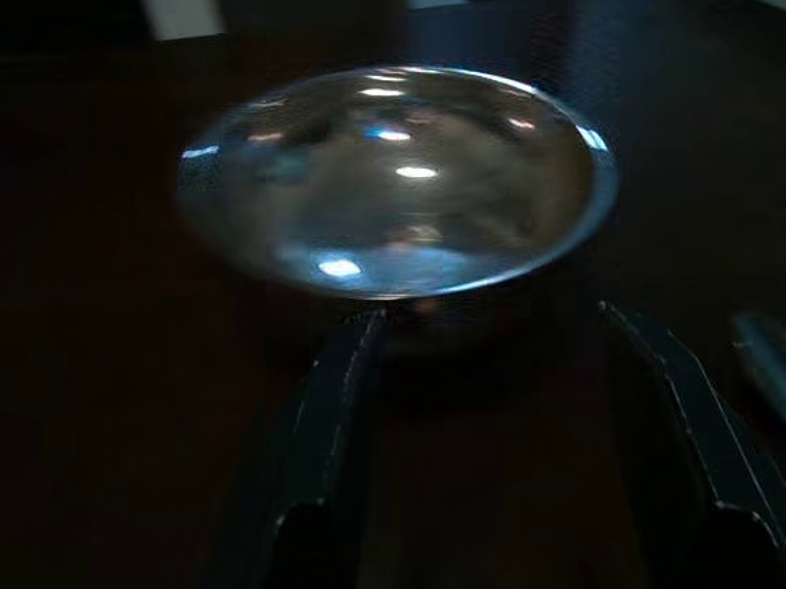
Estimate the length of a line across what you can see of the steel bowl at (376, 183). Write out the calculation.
Actual size ≈ 16.0 cm
Opposite edges: (177, 183), (616, 183)
Apparent size = 616 - 177 = 439 px
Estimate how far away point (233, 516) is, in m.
0.064
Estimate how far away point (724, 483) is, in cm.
6.6
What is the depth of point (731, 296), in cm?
25.6
